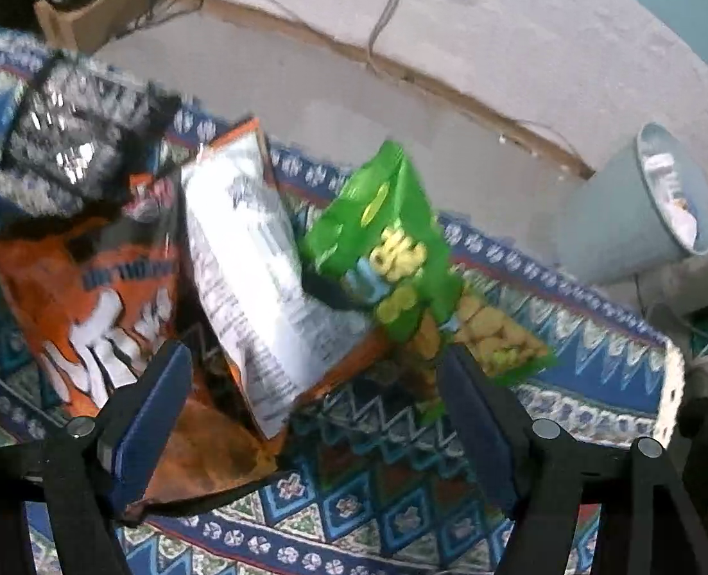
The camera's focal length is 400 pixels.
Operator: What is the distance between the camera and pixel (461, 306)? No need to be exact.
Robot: Close to 17 cm.
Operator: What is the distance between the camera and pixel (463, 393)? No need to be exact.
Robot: Close to 10 cm.
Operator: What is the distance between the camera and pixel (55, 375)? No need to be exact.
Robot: Close to 11 cm.
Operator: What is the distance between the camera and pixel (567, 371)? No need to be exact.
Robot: Close to 22 cm.
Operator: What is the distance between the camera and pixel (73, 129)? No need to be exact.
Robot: Close to 17 cm.
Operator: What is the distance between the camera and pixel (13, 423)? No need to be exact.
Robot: Close to 16 cm.
